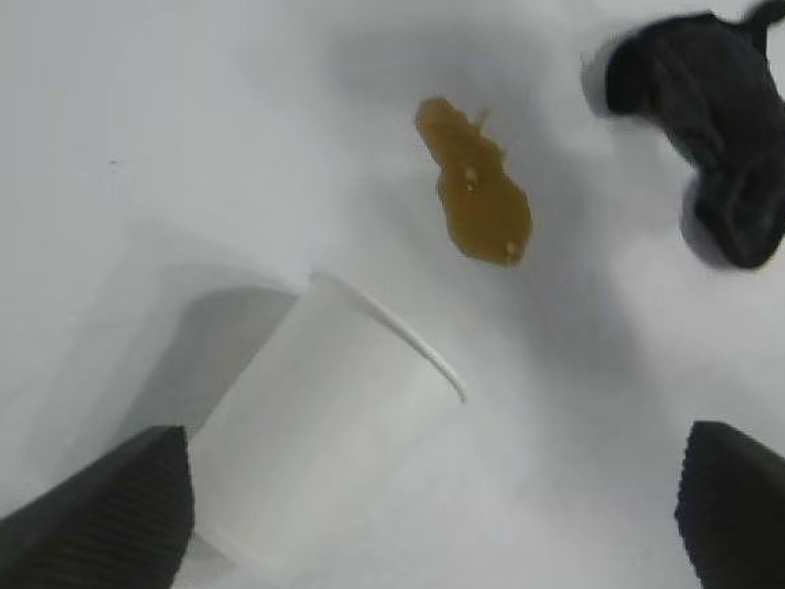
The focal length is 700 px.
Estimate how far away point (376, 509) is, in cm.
27.3
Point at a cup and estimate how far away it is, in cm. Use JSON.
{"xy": [340, 393], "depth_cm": 19.8}
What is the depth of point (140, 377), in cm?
23.8
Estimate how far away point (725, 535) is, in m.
0.109
